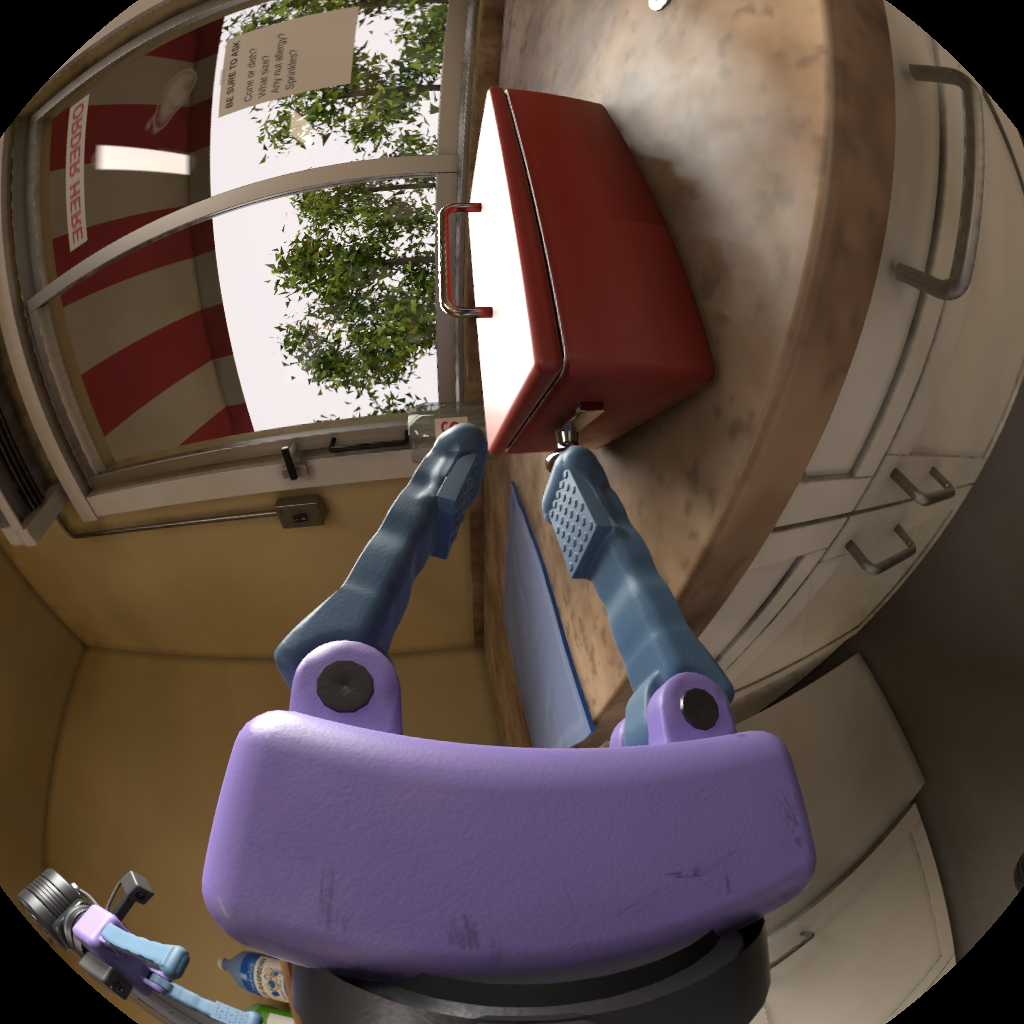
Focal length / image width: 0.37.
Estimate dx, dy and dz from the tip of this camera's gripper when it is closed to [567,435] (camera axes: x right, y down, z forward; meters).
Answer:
(0.023, -0.019, 0.028)

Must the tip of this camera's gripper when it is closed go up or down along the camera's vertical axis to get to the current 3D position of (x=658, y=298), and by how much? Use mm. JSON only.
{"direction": "up", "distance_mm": 62}

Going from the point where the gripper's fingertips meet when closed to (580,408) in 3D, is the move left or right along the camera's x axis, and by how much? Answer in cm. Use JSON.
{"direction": "right", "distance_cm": 2.4}

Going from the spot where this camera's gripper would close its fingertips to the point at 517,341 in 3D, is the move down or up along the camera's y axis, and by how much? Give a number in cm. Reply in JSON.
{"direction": "up", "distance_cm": 4.5}

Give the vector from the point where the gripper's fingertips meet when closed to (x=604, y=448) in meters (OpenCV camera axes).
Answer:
(0.055, -0.024, 0.091)

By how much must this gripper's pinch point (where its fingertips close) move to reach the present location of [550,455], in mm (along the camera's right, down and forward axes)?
(15, -10, 27)

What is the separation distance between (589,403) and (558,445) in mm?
32

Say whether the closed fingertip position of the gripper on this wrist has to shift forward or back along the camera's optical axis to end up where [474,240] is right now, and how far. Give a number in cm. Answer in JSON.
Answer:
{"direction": "forward", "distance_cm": 7.2}

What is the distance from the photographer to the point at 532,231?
10.9cm

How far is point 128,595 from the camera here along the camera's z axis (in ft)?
2.78

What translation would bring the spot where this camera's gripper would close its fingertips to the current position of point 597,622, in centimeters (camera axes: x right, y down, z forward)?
(5.9, 9.3, 12.5)

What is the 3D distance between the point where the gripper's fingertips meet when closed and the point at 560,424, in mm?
39

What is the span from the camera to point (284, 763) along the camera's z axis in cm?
3.1

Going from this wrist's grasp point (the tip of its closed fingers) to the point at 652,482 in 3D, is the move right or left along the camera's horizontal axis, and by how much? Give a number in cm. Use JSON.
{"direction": "right", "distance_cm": 6.6}

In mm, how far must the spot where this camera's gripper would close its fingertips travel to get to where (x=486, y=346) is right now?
96

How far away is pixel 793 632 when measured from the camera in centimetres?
39.3

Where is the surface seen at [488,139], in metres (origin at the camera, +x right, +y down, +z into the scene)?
(-0.012, -0.195, 0.132)

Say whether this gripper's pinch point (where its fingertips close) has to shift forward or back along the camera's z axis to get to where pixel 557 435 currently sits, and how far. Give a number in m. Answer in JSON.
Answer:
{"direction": "forward", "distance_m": 0.030}
